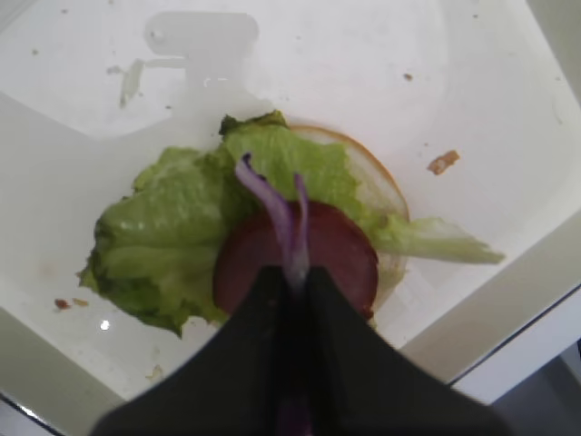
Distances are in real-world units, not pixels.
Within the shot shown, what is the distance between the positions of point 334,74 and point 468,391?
179mm

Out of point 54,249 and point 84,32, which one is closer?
point 84,32

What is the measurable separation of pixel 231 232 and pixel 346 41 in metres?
0.081

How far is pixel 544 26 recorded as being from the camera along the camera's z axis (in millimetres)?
173

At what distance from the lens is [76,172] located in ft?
0.537

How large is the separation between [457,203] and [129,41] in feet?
0.473

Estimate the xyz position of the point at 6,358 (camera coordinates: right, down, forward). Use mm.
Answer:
(-107, 60, 168)

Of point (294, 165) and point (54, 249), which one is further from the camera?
point (54, 249)

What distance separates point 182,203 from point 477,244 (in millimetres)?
101

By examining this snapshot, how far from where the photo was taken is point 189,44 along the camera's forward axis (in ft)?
0.512

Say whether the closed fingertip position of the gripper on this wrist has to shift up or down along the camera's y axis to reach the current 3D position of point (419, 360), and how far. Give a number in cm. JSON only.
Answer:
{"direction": "down", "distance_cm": 4.7}

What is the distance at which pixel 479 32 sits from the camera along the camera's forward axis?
0.171 m

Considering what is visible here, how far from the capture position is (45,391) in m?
0.173

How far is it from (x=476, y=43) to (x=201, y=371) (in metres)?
0.158

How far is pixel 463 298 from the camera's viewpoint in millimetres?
210

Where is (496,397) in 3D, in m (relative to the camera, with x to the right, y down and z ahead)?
(0.110, 0.107, 0.240)

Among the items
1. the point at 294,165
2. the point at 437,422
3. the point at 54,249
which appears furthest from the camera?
the point at 54,249

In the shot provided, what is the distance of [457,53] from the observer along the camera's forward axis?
0.564 feet

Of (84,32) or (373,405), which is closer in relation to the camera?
(373,405)

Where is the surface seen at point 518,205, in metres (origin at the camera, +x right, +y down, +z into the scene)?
(0.101, 0.004, 0.198)

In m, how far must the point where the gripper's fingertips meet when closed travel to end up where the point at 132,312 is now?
0.048

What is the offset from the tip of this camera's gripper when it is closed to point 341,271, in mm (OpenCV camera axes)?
(17, -2, 33)

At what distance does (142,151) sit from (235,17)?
59 mm

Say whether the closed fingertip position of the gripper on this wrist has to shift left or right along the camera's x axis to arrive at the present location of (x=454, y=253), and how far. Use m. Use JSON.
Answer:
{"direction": "right", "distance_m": 0.056}

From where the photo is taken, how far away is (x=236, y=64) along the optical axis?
0.160 meters

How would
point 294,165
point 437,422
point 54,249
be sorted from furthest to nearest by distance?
point 54,249 > point 294,165 > point 437,422

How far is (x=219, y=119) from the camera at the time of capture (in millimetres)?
166
